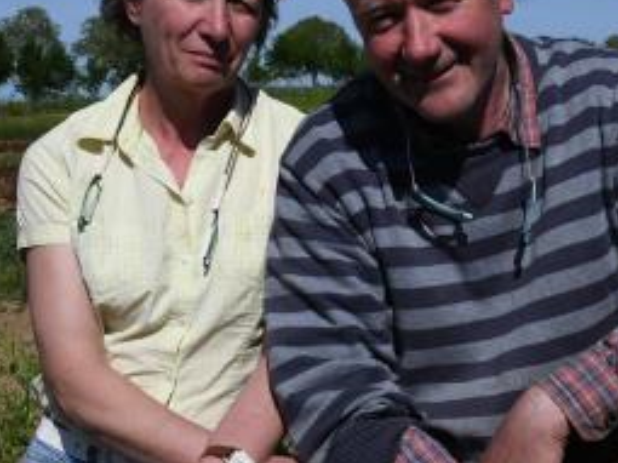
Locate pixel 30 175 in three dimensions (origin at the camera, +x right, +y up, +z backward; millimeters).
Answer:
(-586, 117, -3052)

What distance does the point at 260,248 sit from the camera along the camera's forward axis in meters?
3.00

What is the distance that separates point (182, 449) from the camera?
2797 mm

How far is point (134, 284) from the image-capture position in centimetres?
295

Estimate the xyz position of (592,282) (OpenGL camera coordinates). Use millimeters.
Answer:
(532, -95, -2624)

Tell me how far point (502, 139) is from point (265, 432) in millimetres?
732

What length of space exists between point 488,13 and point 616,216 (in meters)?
0.47

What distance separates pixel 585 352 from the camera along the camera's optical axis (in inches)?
98.7

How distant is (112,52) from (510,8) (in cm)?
151

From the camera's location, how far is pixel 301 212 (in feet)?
8.99

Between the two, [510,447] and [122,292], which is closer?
[510,447]

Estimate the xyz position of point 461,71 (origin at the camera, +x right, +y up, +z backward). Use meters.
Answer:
(0.27, 0.29, -2.53)

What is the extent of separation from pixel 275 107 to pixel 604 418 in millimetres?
1143

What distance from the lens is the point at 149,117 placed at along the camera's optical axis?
313 cm

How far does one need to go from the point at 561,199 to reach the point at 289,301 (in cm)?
56

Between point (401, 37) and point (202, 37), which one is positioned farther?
point (202, 37)

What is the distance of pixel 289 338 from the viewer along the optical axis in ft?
8.92

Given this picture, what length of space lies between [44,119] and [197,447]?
4322 centimetres

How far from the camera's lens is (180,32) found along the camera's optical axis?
9.65ft

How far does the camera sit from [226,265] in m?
2.98
